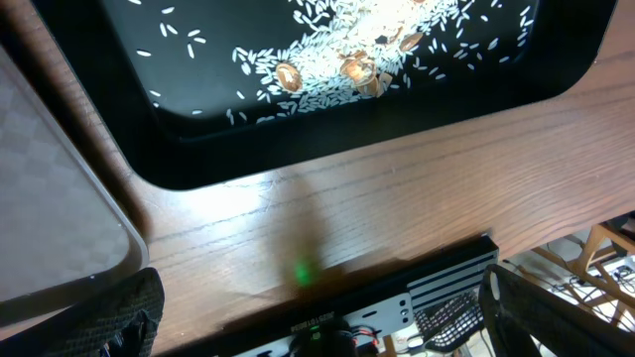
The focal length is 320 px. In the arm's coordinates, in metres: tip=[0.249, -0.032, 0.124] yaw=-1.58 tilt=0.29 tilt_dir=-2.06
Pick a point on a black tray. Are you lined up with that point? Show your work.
Black tray: at (189, 152)
Going straight down, the gripper lands at: (261, 121)
Error right in the image ≈ -0.047 m
Error up in the image ≈ -0.013 m
Image right, in the arm's axes = (cos(yaw), sin(yaw)) = (cos(-1.58), sin(-1.58)) = (-0.009, -1.000)
Image up, in the arm's axes = (-sin(yaw), cos(yaw)) = (1.000, -0.009)
Move = error right · image right + error up · image up = -0.047 · (-0.009, -1.000) + (-0.013) · (1.000, -0.009) = (-0.013, 0.047) m
Target = tip + move = (0.249, -0.032) + (-0.013, 0.047) = (0.236, 0.015) m
Distance to move = √((-0.013)² + 0.047²) = 0.049 m
Lined up (within 0.02 m)? 0.049 ≥ 0.02, so no
